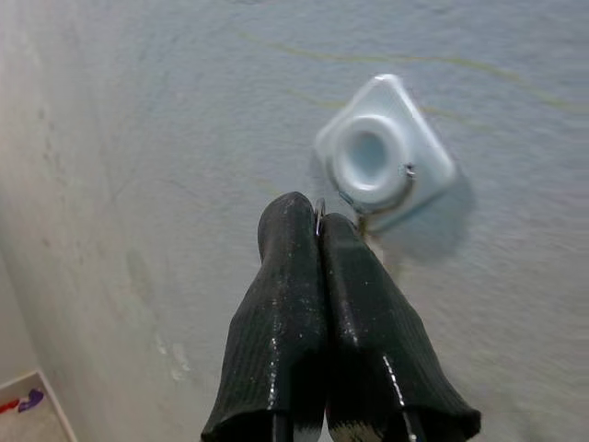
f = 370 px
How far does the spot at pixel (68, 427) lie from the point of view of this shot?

Around 103.2 centimeters.

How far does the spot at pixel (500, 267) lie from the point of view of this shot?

Around 10.3 centimeters.

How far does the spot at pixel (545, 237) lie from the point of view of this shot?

Around 9.3 centimeters.

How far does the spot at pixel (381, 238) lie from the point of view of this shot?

Around 12.5 centimeters.

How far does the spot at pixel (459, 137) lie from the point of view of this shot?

Around 10.0 centimeters.

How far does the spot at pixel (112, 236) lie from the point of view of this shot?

Around 34.6 centimeters.

